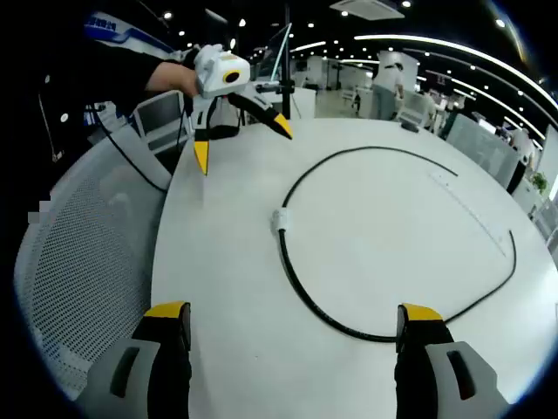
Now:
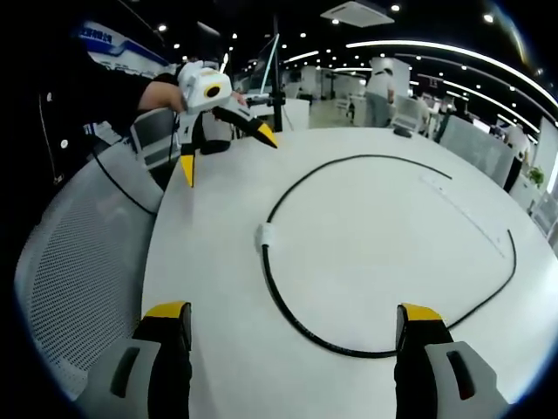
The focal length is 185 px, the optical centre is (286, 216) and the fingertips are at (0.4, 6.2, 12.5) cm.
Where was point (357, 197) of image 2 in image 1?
[369, 187]
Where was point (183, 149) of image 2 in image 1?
[197, 135]
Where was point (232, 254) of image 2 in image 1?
[248, 238]
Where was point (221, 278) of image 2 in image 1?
[238, 263]
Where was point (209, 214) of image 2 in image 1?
[222, 199]
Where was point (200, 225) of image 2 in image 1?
[212, 210]
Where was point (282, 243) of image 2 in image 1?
[298, 229]
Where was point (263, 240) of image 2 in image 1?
[280, 224]
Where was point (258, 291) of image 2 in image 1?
[273, 277]
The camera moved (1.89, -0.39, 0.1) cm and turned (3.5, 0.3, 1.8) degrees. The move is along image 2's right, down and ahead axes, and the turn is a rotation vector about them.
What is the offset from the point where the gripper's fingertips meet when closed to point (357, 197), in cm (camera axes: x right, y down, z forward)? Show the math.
In image 1: (369, 187)
Lens distortion: small
With the camera's turn undone = (369, 187) rotated by (-3.5, -0.3, -1.8) degrees = (366, 196)
Disparity in x = 366 − 357 = 9 px, too small to triangulate
Depth ≈ 30.1 cm
Right of the camera ≈ 12.4 cm
Down from the camera ≈ -3.2 cm
Offset = (right, down, depth) − fingertips = (12.4, -3.2, 30.1) − (0.4, 6.2, 12.5) = (12.0, -9.4, 17.6) cm
Between the fingers? no
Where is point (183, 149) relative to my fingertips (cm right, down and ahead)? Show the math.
In image 1: (197, 135)
Lens distortion: too large to triangulate
Depth ≈ 23.6 cm
Right of the camera ≈ -15.5 cm
Down from the camera ≈ -10.1 cm
Offset = (right, down, depth) − fingertips = (-15.5, -10.1, 23.6) − (0.4, 6.2, 12.5) = (-15.9, -16.3, 11.1) cm
Between the fingers? no
